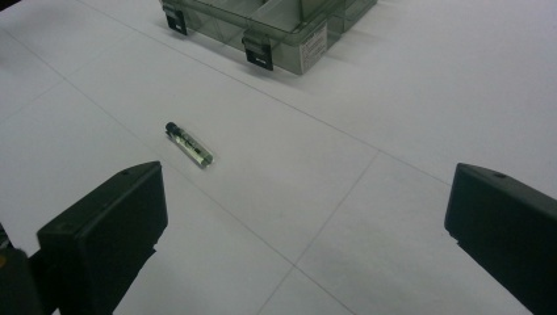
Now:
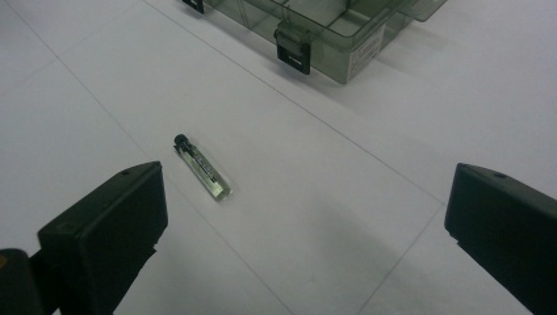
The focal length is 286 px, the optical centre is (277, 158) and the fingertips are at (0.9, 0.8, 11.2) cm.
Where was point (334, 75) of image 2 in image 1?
[291, 68]
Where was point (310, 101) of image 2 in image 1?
[274, 90]
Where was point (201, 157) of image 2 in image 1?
[188, 136]
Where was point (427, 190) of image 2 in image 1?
[368, 143]
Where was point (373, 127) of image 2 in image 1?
[325, 103]
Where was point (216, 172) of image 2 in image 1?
[200, 146]
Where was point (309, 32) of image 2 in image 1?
[267, 35]
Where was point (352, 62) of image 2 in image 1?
[303, 55]
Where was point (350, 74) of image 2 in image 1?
[303, 65]
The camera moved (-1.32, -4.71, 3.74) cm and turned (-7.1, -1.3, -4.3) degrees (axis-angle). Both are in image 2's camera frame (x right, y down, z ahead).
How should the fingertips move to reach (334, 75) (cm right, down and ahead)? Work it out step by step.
Same point in image 1: (291, 68)
Lens distortion: small
Without the rotation = (291, 68) rotated by (7.1, 1.3, 4.3) degrees = (307, 29)
Shift in y = 29 - 75 = -46 px
Pixels from centre = 29 - 158 = -129 px
Depth = (focal length * move down - pixels from centre * move ahead) / shift = (286 * (-4.71) - (-129) * 3.74) / (-46) = (-1347.06 - (-482.46)) / (-46) = -864.6 / (-46) = 18.8 cm
Right of the camera = (x - centre x) * depth / focal length = (334 - 277) * 18.8 / 286 = 3.7 cm
Down from the camera = (y - centre y) * depth / focal length = (75 - 158) * 18.8 / 286 = -5.5 cm
Offset = (right, down, depth) - fingertips = (3.7, -5.5, 18.8) - (0.9, 0.8, 11.2) = (2.8, -6.3, 7.6) cm
Between the fingers? no
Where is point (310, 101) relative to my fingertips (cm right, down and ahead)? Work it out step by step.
Same point in image 1: (274, 90)
Lens distortion: small
Without the rotation = (274, 90) rotated by (7.1, 1.3, 4.3) degrees = (287, 51)
Shift in y = 51 - 101 = -50 px
Pixels from centre = 51 - 158 = -107 px
Depth = (focal length * move down - pixels from centre * move ahead) / shift = (286 * (-4.71) - (-107) * 3.74) / (-50) = (-1347.06 - (-400.18)) / (-50) = -946.88 / (-50) = 18.9 cm
Right of the camera = (x - centre x) * depth / focal length = (310 - 277) * 18.9 / 286 = 2.2 cm
Down from the camera = (y - centre y) * depth / focal length = (101 - 158) * 18.9 / 286 = -3.8 cm
Offset = (right, down, depth) - fingertips = (2.2, -3.8, 18.9) - (0.9, 0.8, 11.2) = (1.3, -4.6, 7.7) cm
Between the fingers? no
